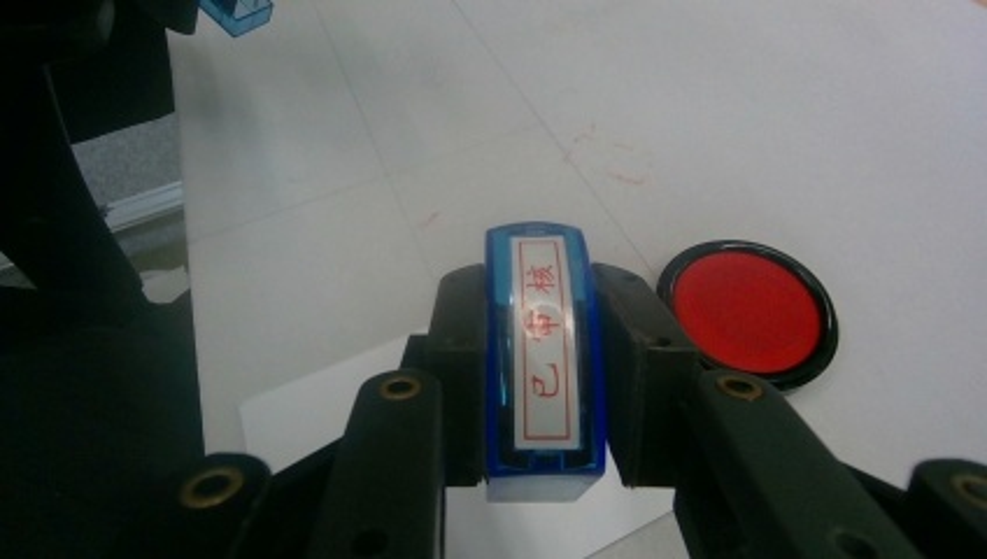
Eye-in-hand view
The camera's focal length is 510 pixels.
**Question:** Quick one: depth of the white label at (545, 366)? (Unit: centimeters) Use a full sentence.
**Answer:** Measured from the camera, the white label at (545, 366) is 8.5 cm away.

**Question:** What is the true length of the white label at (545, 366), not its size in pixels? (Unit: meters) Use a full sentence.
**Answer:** Measured end to end, the white label at (545, 366) is approximately 0.038 m.

